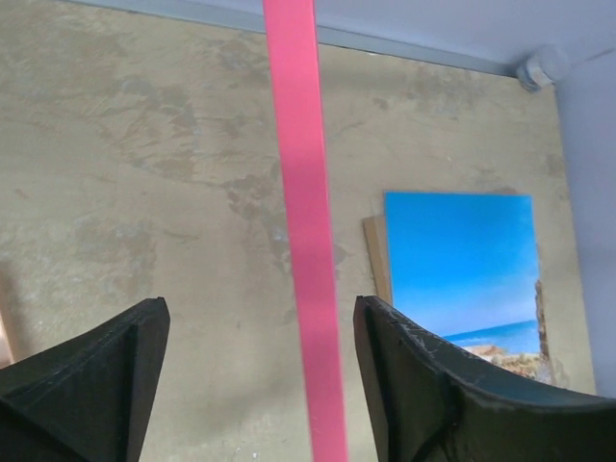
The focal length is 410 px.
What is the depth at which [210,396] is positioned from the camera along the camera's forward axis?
0.412 m

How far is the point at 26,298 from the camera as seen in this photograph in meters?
0.343

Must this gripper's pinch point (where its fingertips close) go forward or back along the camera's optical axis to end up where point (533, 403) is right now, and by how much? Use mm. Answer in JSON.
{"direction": "back", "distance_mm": 93}

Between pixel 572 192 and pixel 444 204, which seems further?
pixel 572 192

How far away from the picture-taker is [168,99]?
423mm

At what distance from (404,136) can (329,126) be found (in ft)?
0.395

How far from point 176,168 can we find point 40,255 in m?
0.149

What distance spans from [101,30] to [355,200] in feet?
1.095

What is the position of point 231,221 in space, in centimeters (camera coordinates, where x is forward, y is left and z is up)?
(44.2, 8.3, 1.0)

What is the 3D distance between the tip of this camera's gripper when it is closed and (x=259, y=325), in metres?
0.310

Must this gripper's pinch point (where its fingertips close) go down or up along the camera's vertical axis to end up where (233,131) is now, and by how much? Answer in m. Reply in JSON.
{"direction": "up", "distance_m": 0.136}

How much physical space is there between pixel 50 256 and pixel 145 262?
0.271 ft

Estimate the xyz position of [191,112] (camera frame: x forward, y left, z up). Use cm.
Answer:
(43.3, 12.5, 12.6)

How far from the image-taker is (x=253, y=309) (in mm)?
444

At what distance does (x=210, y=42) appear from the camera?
452 mm

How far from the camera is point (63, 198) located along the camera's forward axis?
0.365 m

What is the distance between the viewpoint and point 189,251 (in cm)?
41.6

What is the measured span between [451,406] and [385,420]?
0.164 feet

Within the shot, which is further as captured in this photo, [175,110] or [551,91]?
[551,91]

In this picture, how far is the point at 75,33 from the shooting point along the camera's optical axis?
15.16 inches

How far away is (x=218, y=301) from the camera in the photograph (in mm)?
426

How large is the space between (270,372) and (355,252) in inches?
6.88

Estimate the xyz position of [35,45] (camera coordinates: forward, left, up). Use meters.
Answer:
(0.367, 0.253, 0.172)

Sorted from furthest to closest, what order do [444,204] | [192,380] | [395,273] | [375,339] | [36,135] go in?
[444,204] → [395,273] → [192,380] → [36,135] → [375,339]

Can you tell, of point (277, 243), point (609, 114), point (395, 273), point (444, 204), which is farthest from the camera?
point (609, 114)

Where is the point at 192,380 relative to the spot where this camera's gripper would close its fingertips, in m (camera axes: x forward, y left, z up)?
(0.257, 0.099, -0.123)

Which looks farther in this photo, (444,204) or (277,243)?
(444,204)
